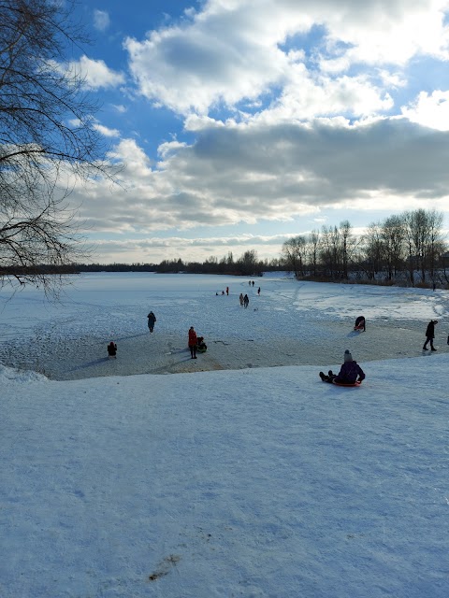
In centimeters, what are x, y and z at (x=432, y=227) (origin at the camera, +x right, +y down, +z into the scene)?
(3688, -1268, 6184)

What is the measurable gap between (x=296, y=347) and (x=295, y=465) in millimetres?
11228

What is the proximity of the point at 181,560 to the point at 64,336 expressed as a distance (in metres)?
16.5

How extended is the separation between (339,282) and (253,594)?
6510 cm

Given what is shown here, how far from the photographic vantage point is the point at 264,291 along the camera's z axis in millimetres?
46812

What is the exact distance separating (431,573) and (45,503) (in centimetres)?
346

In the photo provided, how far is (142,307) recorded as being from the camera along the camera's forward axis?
95.3ft

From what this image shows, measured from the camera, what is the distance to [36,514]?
336 cm

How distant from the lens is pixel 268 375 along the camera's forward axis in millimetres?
8703

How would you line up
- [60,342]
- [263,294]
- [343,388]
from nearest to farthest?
1. [343,388]
2. [60,342]
3. [263,294]

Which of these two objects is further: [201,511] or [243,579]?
[201,511]

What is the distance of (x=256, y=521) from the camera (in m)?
3.16

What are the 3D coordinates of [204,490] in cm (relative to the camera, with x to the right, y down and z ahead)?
(-21, 201, 367)

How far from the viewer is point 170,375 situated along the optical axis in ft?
31.3

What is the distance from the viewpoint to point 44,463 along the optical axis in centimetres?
433

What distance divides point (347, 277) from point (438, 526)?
7521 cm

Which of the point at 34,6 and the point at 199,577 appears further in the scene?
the point at 34,6

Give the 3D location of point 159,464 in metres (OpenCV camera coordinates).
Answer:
(-0.79, 2.02, 4.25)

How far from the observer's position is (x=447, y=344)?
48.2 feet

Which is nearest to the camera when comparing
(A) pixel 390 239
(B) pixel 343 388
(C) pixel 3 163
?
(C) pixel 3 163

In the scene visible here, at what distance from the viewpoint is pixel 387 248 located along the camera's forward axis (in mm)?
68250

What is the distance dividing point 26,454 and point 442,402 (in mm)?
6462

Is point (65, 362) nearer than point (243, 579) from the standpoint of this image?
No
